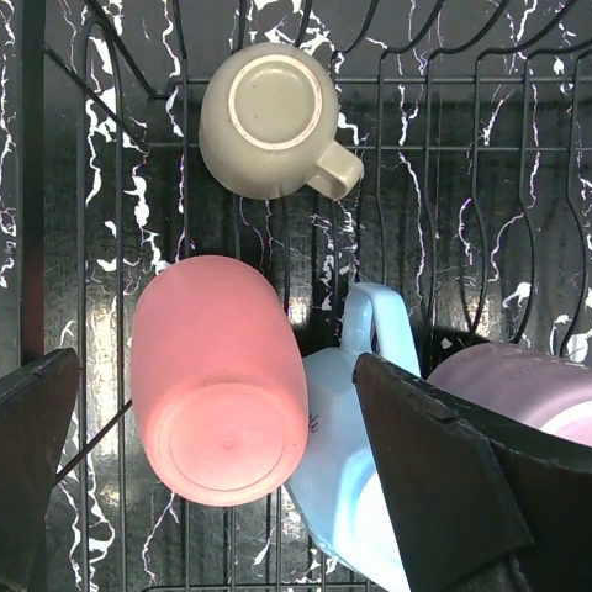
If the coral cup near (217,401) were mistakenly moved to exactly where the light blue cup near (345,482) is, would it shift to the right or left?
Right
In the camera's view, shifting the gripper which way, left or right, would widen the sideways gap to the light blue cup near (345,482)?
Left
